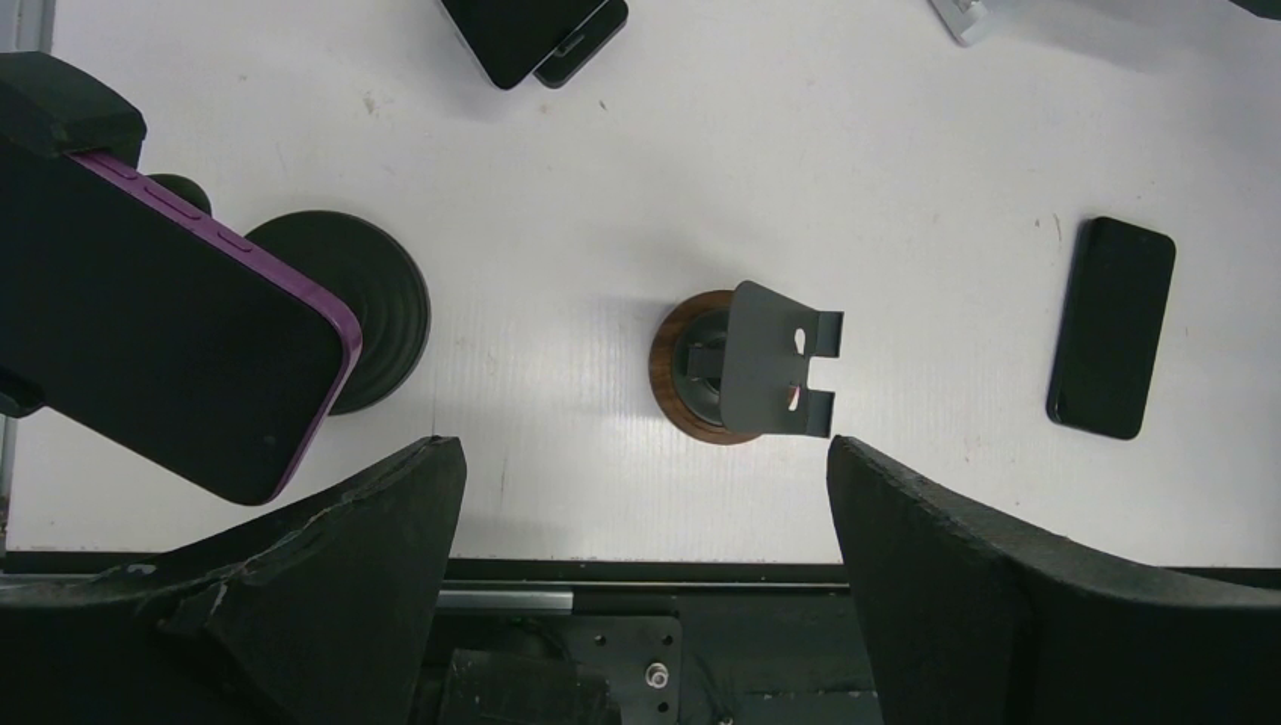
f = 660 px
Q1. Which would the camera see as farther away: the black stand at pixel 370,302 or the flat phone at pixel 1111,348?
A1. Between the black stand at pixel 370,302 and the flat phone at pixel 1111,348, the greater distance from the camera belongs to the flat phone.

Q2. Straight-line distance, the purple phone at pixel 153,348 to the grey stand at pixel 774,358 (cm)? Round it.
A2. Between the purple phone at pixel 153,348 and the grey stand at pixel 774,358, the distance is 24 centimeters.

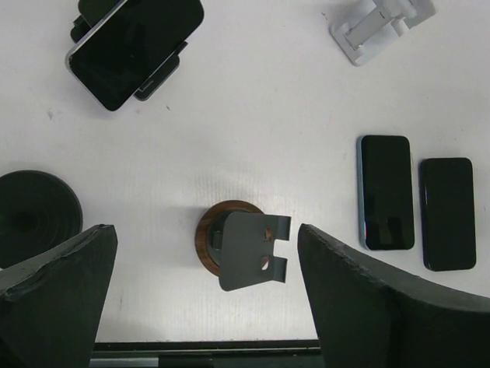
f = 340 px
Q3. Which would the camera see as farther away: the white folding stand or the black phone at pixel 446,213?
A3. Between the white folding stand and the black phone at pixel 446,213, the greater distance from the camera belongs to the black phone.

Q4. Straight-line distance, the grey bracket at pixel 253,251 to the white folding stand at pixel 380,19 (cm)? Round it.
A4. Between the grey bracket and the white folding stand, the distance is 29 centimeters.

